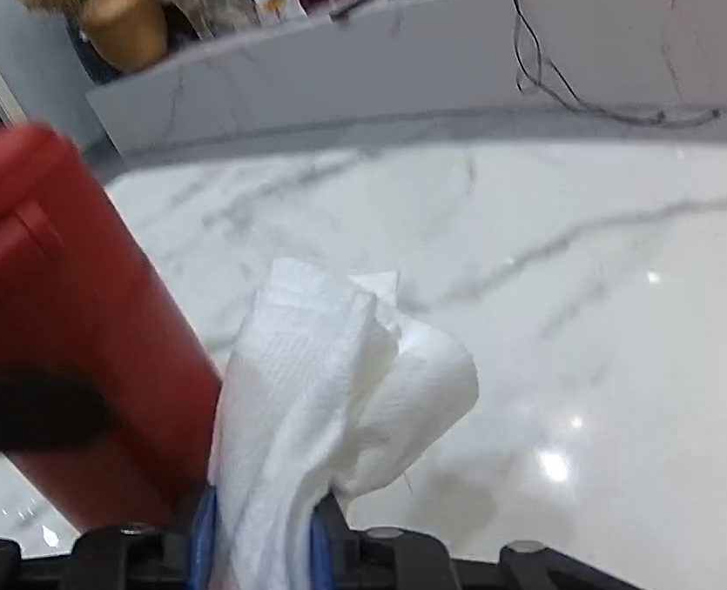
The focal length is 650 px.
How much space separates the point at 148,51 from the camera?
2181 millimetres

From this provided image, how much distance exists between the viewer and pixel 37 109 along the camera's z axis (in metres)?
2.438

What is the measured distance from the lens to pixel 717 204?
0.308 metres

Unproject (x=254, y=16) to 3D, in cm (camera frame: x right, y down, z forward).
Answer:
(-32.1, -89.7, 194.3)

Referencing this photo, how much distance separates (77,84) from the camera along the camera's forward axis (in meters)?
2.500

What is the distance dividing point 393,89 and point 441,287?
1401mm

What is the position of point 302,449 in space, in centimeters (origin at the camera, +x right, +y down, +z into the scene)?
(-1.2, 3.1, 13.0)

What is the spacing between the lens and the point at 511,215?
1.201 feet

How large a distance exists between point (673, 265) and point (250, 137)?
6.205 ft

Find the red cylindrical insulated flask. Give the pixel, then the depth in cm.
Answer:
[48, 326], 12.6 cm

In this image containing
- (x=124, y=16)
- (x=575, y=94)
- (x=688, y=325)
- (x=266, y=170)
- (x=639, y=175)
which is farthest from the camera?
(x=124, y=16)

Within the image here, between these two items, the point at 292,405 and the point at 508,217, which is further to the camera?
the point at 508,217

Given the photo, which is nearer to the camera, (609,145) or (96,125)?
(609,145)

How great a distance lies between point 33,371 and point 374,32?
1.571 metres

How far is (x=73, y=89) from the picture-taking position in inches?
98.52

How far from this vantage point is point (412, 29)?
148.2cm

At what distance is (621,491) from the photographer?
8.07 inches

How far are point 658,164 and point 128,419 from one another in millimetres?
334
